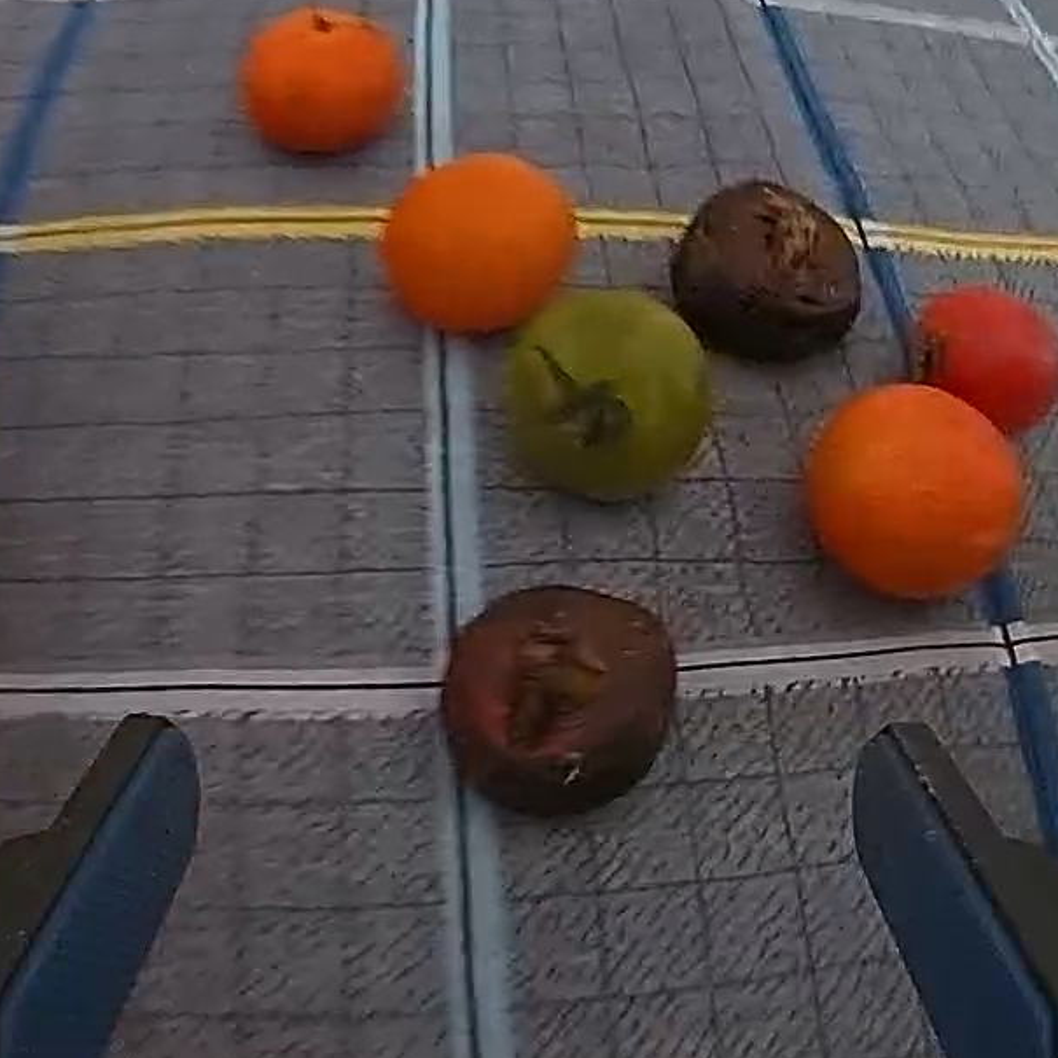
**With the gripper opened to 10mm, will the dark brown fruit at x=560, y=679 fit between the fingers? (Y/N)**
N

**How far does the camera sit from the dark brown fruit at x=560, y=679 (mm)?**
about 152mm

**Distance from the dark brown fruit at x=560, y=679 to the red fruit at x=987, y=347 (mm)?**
about 109mm

